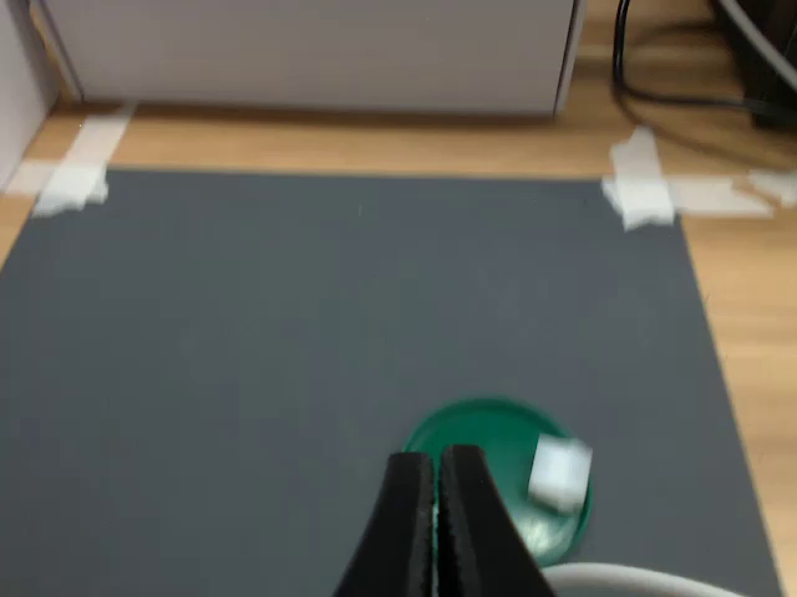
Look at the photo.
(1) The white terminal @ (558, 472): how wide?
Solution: 2.4 cm
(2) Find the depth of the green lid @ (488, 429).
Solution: 35.3 cm
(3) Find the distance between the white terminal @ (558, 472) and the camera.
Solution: 33.5 cm
